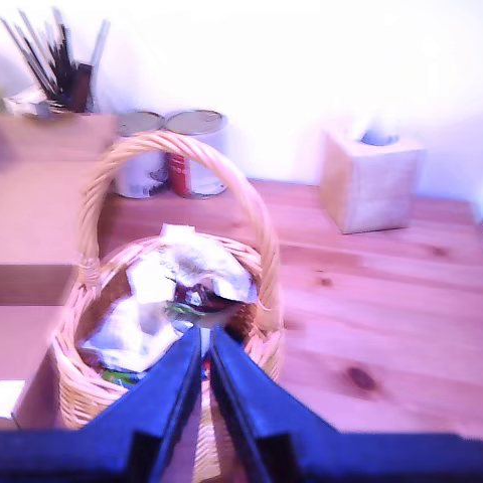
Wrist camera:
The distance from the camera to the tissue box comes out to 24.2 inches.
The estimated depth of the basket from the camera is 13.0 inches.
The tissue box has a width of 5.5 inches.
